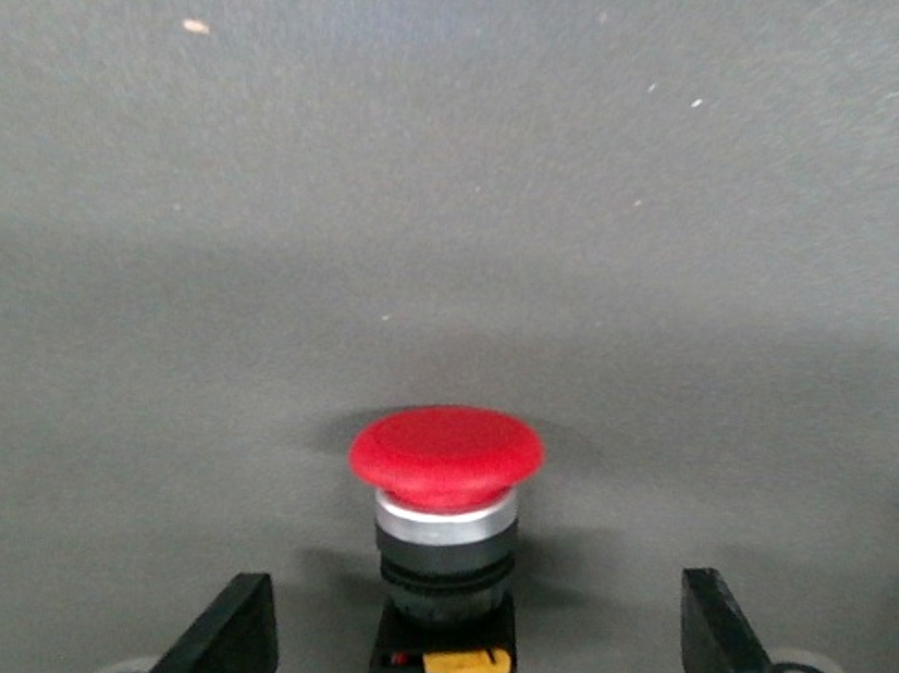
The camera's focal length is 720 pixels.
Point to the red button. x=447, y=455
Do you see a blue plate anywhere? No
